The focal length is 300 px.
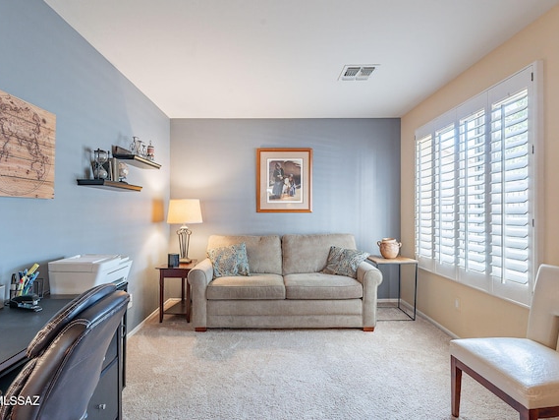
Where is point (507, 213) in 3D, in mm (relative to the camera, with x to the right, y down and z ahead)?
(1771, 31, 2380)

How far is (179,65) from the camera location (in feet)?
8.86

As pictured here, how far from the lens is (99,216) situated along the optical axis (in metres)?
2.52

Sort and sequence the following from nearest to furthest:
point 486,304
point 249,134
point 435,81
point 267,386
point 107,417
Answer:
1. point 107,417
2. point 267,386
3. point 486,304
4. point 435,81
5. point 249,134

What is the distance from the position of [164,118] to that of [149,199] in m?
1.23

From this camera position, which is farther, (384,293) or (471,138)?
(384,293)

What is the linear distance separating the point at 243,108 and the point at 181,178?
1341 mm

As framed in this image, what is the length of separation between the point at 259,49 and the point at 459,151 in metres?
2.15

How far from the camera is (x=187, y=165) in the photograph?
4.23 m

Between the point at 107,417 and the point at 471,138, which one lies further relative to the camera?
the point at 471,138

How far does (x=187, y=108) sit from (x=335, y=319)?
124 inches

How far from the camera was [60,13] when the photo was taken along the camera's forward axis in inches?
78.2

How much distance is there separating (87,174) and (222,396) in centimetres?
200

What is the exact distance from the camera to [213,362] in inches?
100

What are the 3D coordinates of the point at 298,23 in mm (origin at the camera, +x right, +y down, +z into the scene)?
(130, -1346, 2140)

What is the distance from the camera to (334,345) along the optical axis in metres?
2.92

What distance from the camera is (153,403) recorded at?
1.99 meters

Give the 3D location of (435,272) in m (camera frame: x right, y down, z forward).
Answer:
(1.76, 0.71, 3.42)

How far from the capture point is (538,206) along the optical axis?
2157mm

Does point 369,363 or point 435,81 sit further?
point 435,81

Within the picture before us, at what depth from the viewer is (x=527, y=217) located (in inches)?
88.1

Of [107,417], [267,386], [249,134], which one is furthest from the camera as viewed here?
[249,134]

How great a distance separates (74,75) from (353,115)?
332 centimetres
